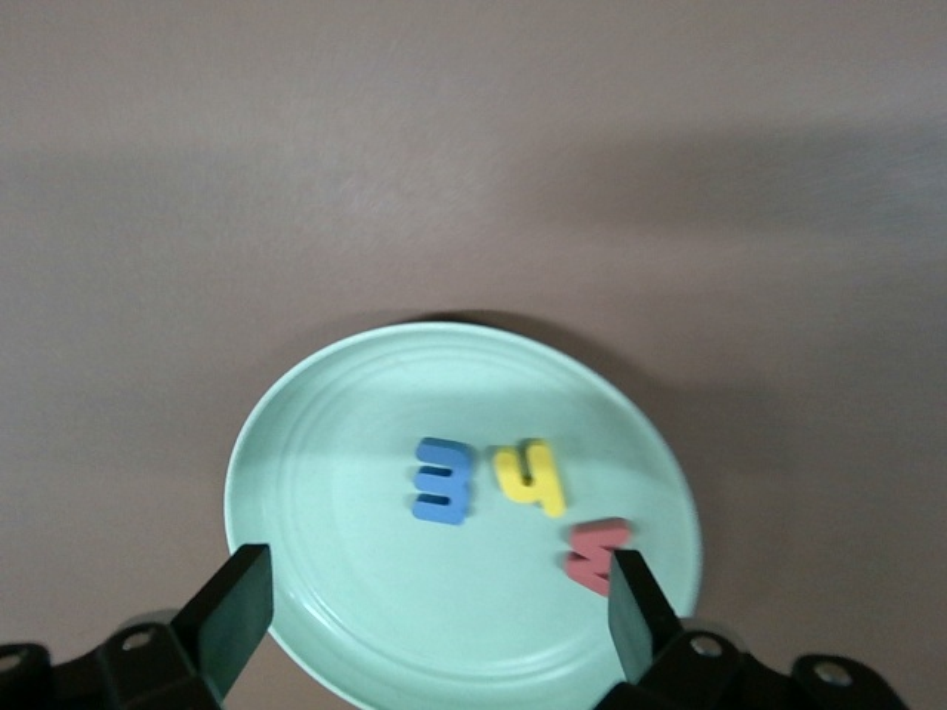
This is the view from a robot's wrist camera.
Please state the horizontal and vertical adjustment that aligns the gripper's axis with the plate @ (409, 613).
0.9 inches to the left; 2.7 inches down
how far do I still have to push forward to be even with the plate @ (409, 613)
4.1 inches
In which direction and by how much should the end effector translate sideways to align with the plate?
0.9 inches to the left
